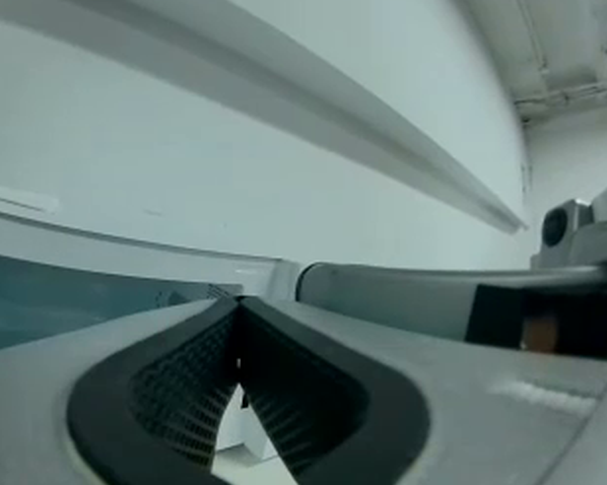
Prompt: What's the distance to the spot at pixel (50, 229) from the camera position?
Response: approximately 18.1 centimeters

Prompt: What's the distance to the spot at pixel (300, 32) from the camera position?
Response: approximately 58.7 centimeters

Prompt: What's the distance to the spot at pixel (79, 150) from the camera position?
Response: approximately 43.1 centimeters

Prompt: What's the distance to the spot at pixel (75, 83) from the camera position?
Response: approximately 39.7 centimeters

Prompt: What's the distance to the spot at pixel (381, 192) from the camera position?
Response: approximately 118.8 centimeters

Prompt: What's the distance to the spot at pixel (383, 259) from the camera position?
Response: approximately 123.9 centimeters

